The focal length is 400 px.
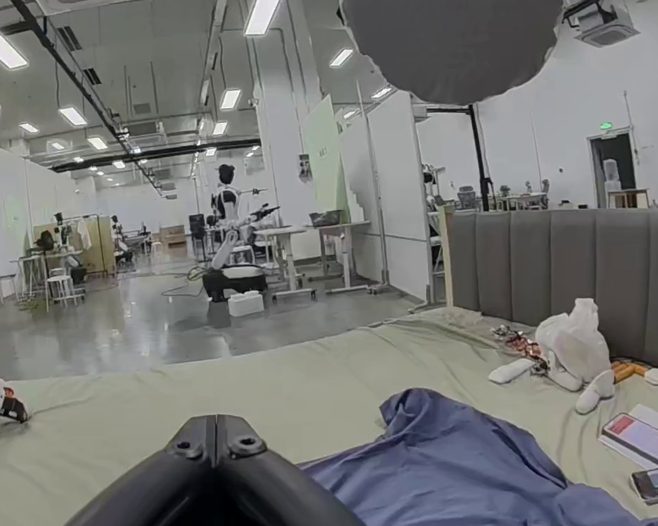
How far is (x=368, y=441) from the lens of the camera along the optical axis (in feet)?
2.33

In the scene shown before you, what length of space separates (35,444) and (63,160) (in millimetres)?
8053

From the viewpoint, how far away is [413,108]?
9.677ft

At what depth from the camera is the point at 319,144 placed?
464.9 centimetres

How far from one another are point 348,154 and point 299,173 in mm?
2045

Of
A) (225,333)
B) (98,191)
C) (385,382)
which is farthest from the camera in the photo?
(98,191)

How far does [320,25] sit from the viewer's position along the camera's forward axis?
7.27 meters

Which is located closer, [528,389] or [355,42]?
[528,389]

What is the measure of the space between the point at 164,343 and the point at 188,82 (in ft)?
23.87

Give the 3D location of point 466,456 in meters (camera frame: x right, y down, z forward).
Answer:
(0.248, 0.318, 0.608)

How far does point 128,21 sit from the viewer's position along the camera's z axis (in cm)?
583.4

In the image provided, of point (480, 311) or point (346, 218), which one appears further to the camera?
point (346, 218)

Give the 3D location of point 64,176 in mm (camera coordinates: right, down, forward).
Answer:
(-5170, -1765, 6495)

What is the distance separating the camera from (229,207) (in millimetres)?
4254

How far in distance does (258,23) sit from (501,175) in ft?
25.98

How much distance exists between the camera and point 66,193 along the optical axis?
6489 mm

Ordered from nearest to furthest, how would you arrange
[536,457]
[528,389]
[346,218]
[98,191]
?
[536,457]
[528,389]
[346,218]
[98,191]

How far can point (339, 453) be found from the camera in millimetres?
669

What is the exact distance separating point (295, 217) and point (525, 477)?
6.01 m

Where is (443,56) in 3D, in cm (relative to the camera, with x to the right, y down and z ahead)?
(46.9, -74.9, 134.7)

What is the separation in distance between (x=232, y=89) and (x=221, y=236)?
3.88 metres

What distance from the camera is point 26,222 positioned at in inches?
245.30

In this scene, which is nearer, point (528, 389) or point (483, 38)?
point (528, 389)
